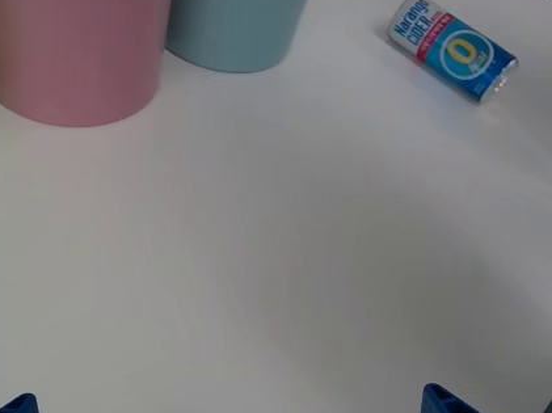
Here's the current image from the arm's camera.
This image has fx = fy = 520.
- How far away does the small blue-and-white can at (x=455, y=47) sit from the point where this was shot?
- 517 millimeters
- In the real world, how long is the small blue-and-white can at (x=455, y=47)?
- 130 millimeters
